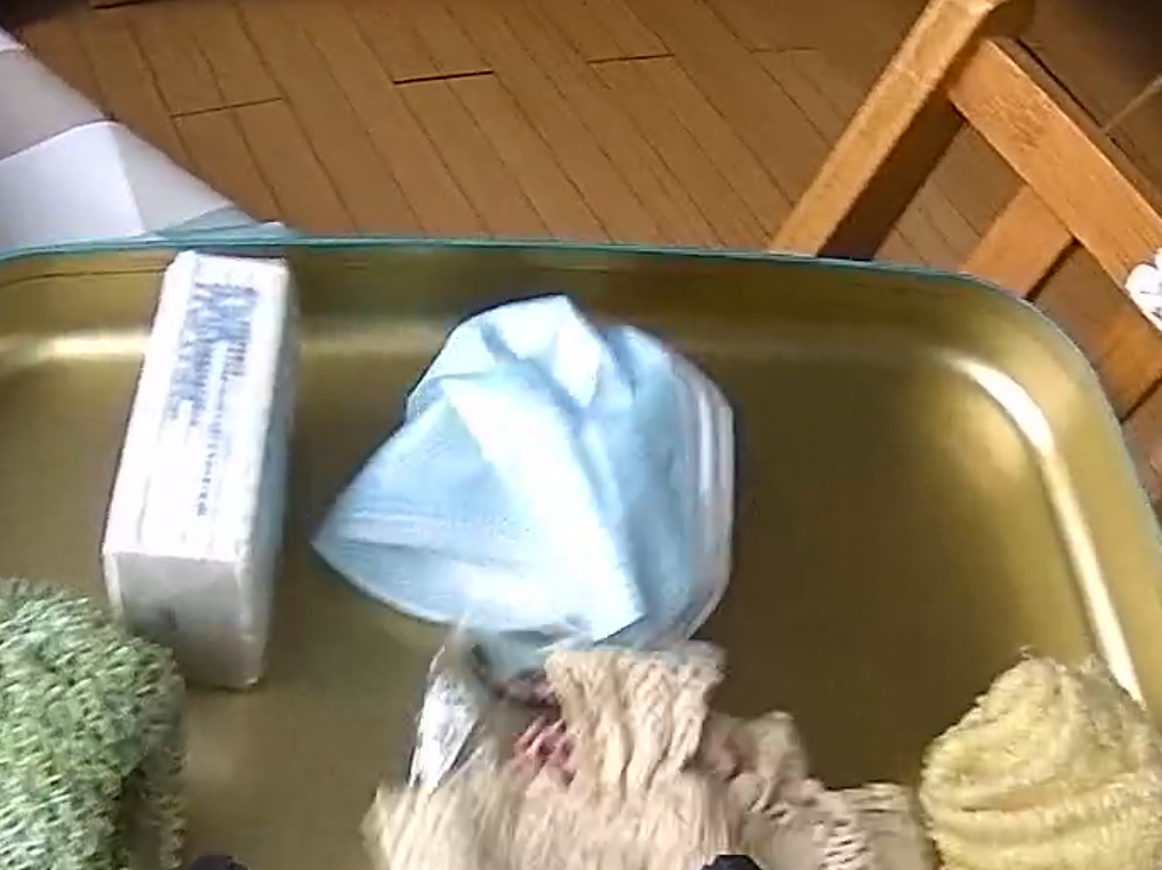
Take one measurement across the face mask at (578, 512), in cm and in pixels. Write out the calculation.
True span: about 8.0 cm
Edges: (409, 396), (715, 606)
Span in the image = sqrt((715 - 409)^2 + (606 - 396)^2) = 371 px
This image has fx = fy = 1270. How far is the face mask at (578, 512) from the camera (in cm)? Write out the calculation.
Distance from the camera = focal length * true span / span in the image = 1270 * 8.0 / 371 = 27.4 cm
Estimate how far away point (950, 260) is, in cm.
101.7
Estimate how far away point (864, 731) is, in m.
0.28
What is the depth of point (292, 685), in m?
0.26
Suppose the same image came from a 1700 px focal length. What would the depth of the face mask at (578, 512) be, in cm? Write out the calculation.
Distance from the camera = focal length * true span / span in the image = 1700 * 8.0 / 371 = 36.7 cm
